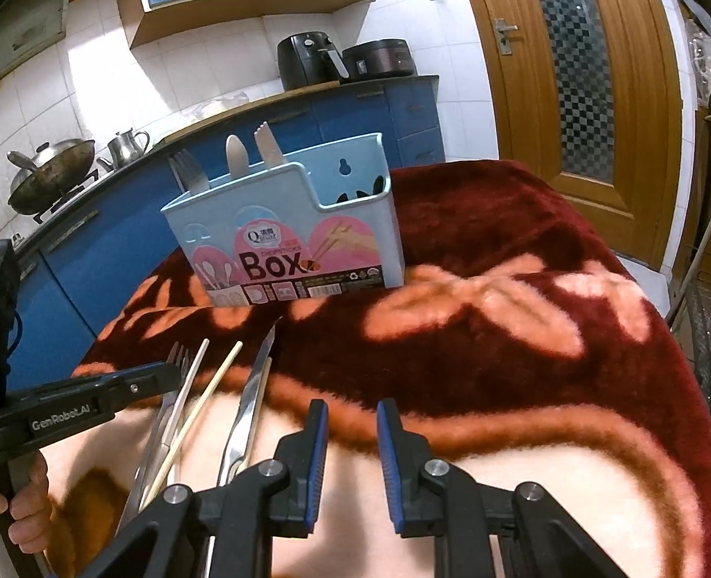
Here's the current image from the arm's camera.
range to the point at <385, 68>:
114.4 cm
the point at <113, 244> depth value:
57.0 cm
the point at <140, 447> vs the point at <571, 166> farther:
the point at <571, 166>
distant one of the point at <366, 63>, the point at <529, 211>:
the point at <366, 63>
measured distance the point at <529, 211> to the point at <113, 244>:
78.4 cm
the point at <525, 307> depth estimate:
18.3 cm
estimated 3D distance, the point at <571, 166> to the point at <366, 63>:
99.3 cm
